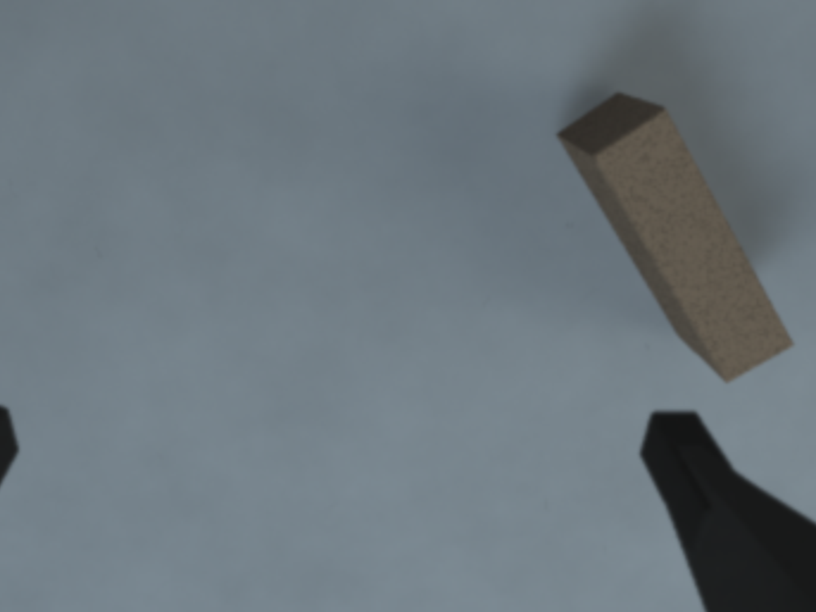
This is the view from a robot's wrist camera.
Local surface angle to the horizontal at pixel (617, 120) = 90 deg
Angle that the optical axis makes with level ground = 68 deg
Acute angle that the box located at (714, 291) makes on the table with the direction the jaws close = 53 deg
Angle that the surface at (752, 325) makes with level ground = 0 deg
